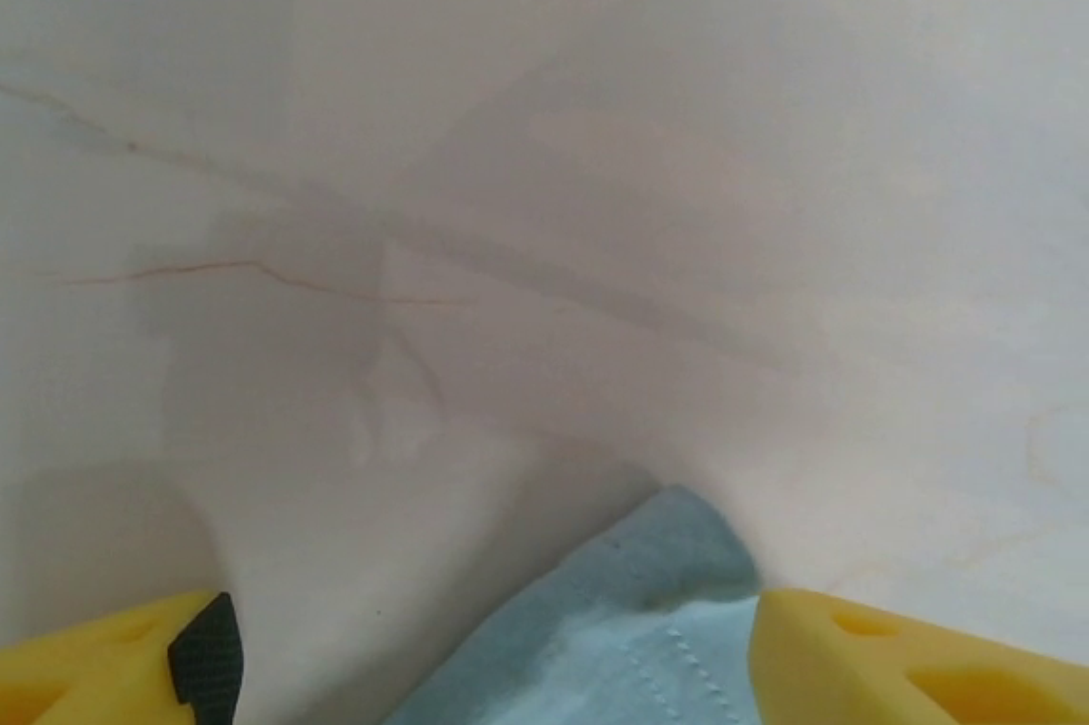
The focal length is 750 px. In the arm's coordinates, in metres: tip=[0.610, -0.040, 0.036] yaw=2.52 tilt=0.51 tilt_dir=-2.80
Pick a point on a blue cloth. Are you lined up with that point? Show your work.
Blue cloth: pixel (600, 695)
Spot straight below the gripper: (467, 596)
Error right in the image: about 0.020 m
Error up in the image: about -0.018 m
Image right, in the arm's axes = (cos(yaw), sin(yaw)) = (cos(2.52), sin(2.52)) = (-0.813, 0.582)
Image up, in the arm's axes = (-sin(yaw), cos(yaw)) = (-0.582, -0.813)
Move = error right * image right + error up * image up = 0.020 * (-0.813, 0.582) + (-0.018) * (-0.582, -0.813) = (-0.006, 0.026) m
New position = tip + move = (0.610, -0.040) + (-0.006, 0.026) = (0.604, -0.014) m
Length of the move = sqrt((-0.006)^2 + 0.026^2) = 0.027 m
Lined up (within 0.02 m)? 0.027 >= 0.02, so no
